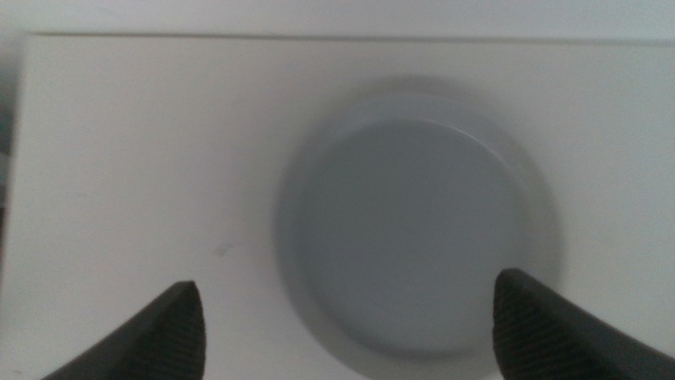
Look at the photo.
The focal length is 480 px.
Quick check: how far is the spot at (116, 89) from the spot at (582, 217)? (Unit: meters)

0.348 m

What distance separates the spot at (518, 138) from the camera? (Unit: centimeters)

36.4 cm

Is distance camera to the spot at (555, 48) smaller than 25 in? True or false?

true

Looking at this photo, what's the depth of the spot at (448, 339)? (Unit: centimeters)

31.0 cm

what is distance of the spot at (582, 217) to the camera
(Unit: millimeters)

346 mm

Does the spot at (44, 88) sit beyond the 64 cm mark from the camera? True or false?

false

